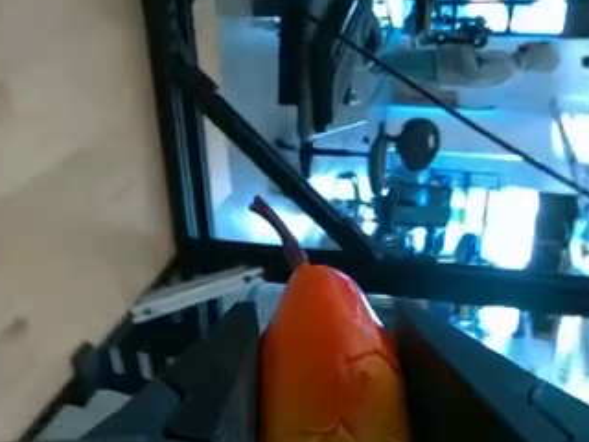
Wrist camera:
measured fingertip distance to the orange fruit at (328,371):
2 cm
